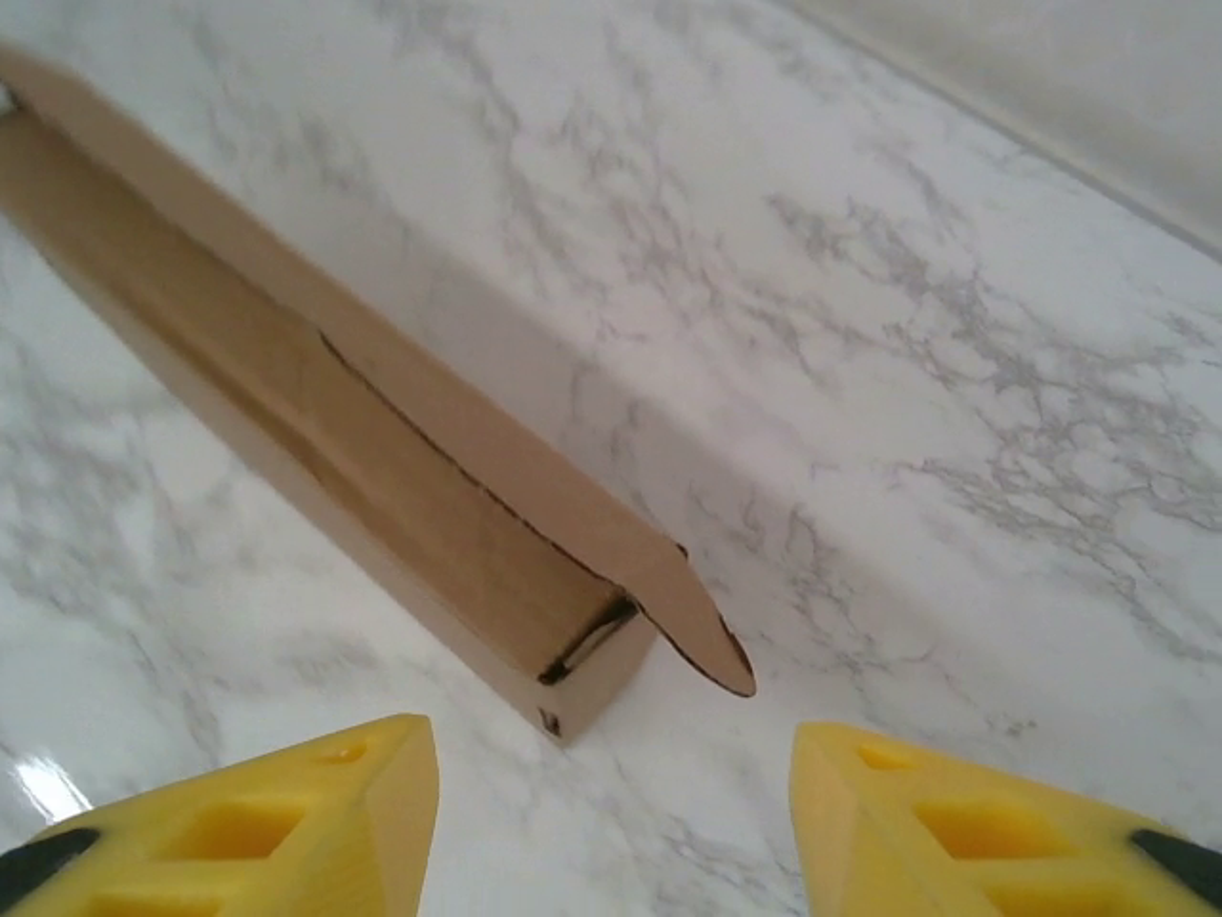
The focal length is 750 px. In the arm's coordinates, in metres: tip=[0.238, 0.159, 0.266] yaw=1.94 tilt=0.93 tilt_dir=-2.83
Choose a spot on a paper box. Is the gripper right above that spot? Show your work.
Paper box: at (344, 421)
Where the gripper would land: (572, 835)
Offset right in the picture ≈ -0.069 m
Offset up in the picture ≈ 0.095 m
Picture right, in the arm's axes = (cos(yaw), sin(yaw)) = (cos(1.94), sin(1.94)) = (-0.361, 0.933)
Picture up, in the arm's axes = (-sin(yaw), cos(yaw)) = (-0.933, -0.361)
Move = offset right × picture right + offset up × picture up = -0.069 × (-0.361, 0.933) + 0.095 × (-0.933, -0.361) = (-0.064, -0.099) m
Goal = tip + move = (0.238, 0.159) + (-0.064, -0.099) = (0.174, 0.060) m
Distance to move = √((-0.064)² + (-0.099)²) = 0.118 m
Lined up (within 0.02 m)? 0.118 ≥ 0.02, so no
